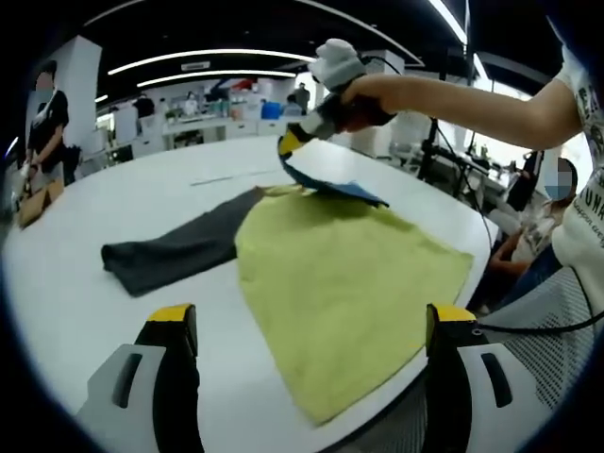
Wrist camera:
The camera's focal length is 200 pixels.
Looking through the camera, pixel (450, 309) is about 3.2 in away.
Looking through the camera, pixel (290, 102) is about 132.2 in away.
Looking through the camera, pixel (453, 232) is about 14.8 in away.
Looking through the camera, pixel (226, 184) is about 18.7 in away.
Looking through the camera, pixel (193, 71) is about 146.0 in away.
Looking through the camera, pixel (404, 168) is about 109.2 in away.
